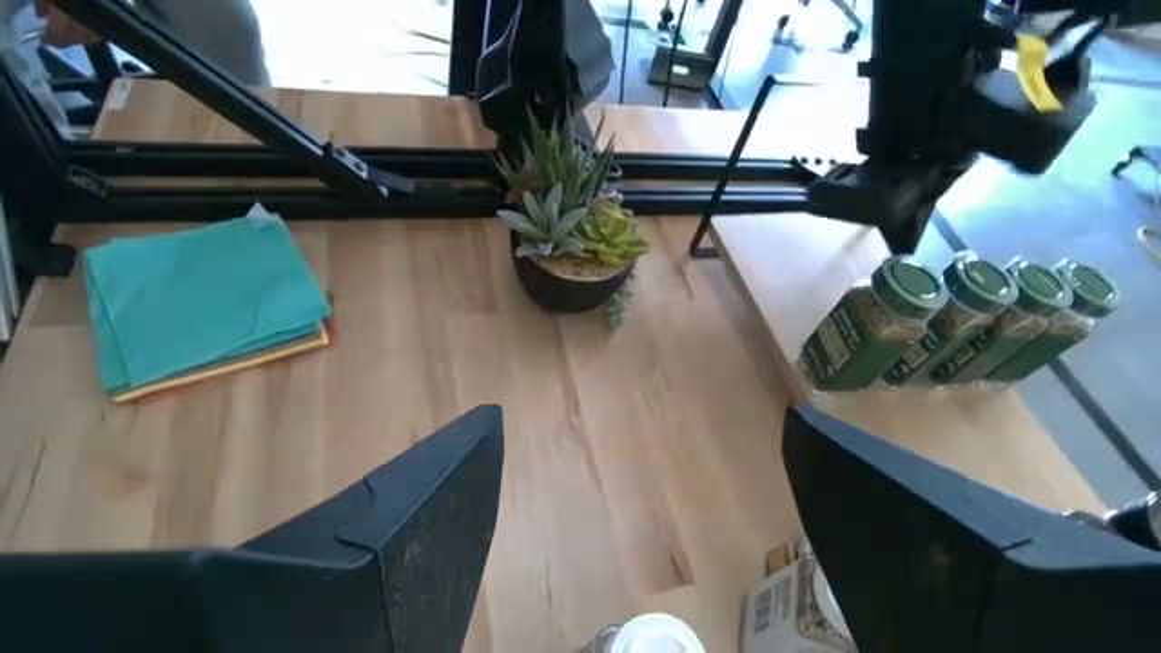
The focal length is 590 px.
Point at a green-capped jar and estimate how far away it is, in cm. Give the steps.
Pixel: (868, 329)
Edge pixels: (813, 382), (930, 270)
Size in pixels = √((930 − 813)² + (382 − 270)²) = 162 px
True size ≈ 11.0 cm
Depth = focal length × true size / size in pixels = 590 × 11.0 / 162 = 40.1 cm
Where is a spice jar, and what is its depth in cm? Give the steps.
Pixel: (982, 287)
Edge pixels: (884, 379), (995, 267)
Size in pixels = √((995 − 884)² + (379 − 267)²) = 158 px
True size ≈ 10.7 cm
Depth = focal length × true size / size in pixels = 590 × 10.7 / 158 = 40.0 cm
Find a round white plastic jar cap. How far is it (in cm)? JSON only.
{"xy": [655, 628], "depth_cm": 25.0}
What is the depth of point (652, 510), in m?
0.40
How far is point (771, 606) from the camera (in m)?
0.33
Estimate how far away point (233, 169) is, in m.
0.48
